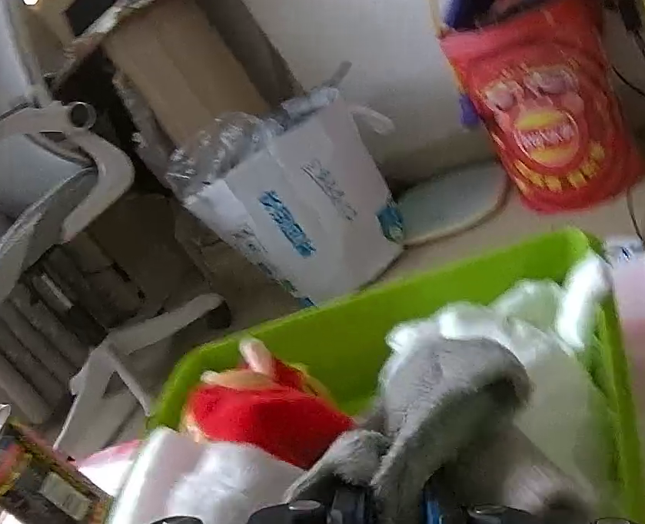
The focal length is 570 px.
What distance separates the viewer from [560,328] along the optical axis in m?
0.199

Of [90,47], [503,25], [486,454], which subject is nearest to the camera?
[486,454]

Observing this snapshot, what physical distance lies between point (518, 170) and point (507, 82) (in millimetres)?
170

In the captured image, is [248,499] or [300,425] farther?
[300,425]

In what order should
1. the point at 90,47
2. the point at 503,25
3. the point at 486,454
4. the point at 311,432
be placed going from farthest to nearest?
1. the point at 90,47
2. the point at 503,25
3. the point at 311,432
4. the point at 486,454

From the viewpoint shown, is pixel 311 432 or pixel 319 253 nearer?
pixel 311 432

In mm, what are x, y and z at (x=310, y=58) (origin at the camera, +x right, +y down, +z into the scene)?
(-36, -459, 1237)

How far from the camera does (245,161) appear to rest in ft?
3.282

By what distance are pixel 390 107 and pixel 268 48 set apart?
0.340 meters

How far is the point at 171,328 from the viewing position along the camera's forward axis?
1.292m

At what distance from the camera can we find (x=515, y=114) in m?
0.836

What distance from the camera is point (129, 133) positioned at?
1.168 meters

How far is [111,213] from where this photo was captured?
1.653m

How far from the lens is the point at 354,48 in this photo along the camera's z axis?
116.6 centimetres

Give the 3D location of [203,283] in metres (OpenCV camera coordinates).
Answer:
(-0.307, 0.049, 1.458)

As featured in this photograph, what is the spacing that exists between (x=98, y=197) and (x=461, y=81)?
27.83 inches

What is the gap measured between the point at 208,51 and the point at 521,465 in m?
1.309

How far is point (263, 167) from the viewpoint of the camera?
1.000 metres

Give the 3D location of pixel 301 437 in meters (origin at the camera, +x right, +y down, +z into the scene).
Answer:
(-0.006, 0.048, 0.154)

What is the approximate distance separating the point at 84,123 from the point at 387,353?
97.4cm

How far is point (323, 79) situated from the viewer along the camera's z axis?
125.4cm

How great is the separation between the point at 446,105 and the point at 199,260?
685 mm

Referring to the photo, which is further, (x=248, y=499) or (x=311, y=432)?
(x=311, y=432)
